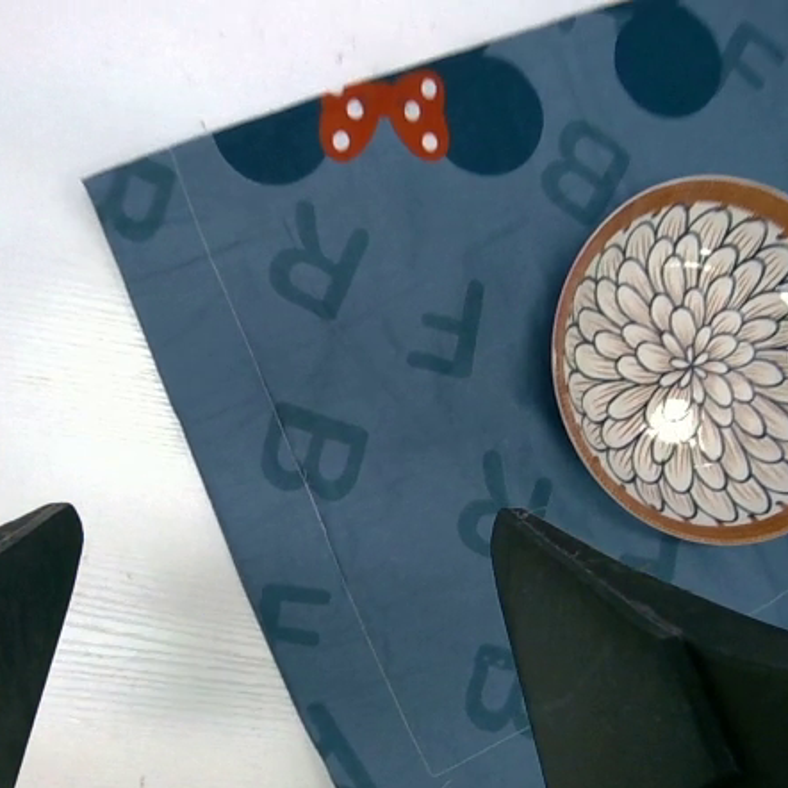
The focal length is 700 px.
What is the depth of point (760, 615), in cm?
40.6
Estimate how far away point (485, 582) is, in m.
0.391
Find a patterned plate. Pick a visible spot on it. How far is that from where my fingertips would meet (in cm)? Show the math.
Where the fingertips would meet: pixel (285, 518), depth ≈ 14.9 cm
Patterned plate: pixel (721, 352), depth ≈ 40.9 cm
Ahead = object depth − fingertip depth = 40.9 − 14.9 = 26.0 cm
Right of the fingertips ≈ 24.9 cm
Down from the fingertips ≈ -6.9 cm
Distance = √(ahead² + right² + down²) = √(26.0² + 24.9² + (-6.9)²) = 36.7 cm
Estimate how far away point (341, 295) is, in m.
0.386
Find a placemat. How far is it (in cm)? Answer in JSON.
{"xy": [344, 262], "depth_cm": 38.7}
